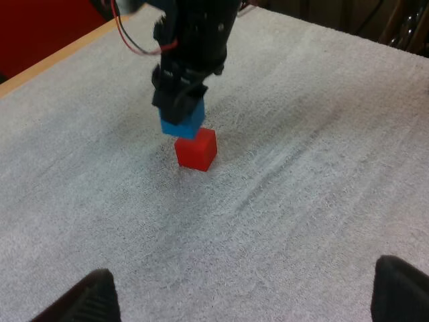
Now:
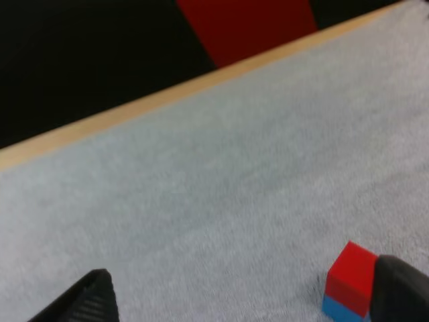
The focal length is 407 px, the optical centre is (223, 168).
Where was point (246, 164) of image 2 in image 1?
[41, 162]
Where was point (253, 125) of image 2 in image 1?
[43, 125]
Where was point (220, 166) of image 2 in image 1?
[15, 171]
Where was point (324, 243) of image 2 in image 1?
[126, 208]
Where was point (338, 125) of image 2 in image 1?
[124, 104]
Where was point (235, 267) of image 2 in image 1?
[45, 259]
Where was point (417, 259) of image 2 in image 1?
[204, 194]
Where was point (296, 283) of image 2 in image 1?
[106, 251]
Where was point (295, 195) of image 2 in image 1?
[94, 176]
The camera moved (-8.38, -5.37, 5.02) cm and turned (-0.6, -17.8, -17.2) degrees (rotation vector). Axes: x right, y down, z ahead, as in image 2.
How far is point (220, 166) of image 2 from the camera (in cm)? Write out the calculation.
Same point in image 1: (15, 171)
Lens distortion: small
Corrected for the turn = (15, 171) rotated by (0.6, 17.8, 17.2) degrees = (163, 129)
Disparity in x = 163 − 220 = -57 px
Pixels from centre = 163 − 223 = -60 px
Depth = (focal length × move right − pixels from centre × move ahead) / disparity = (407 × (-8.38) − (-60) × 5.02) / (-57) = (-3410.66 − (-301.2)) / (-57) = -3109.46 / (-57) = 54.6 cm
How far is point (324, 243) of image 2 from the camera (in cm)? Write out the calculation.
Same point in image 1: (126, 208)
Lens distortion: small
Corrected for the turn = (126, 208) rotated by (0.6, 17.8, 17.2) degrees = (246, 192)
Disparity in x = 246 − 324 = -78 px
Pixels from centre = 246 − 223 = 23 px
Depth = (focal length × move right − pixels from centre × move ahead) / disparity = (407 × (-8.38) − 23 × 5.02) / (-78) = (-3410.66 − 115.46) / (-78) = -3526.12 / (-78) = 45.2 cm
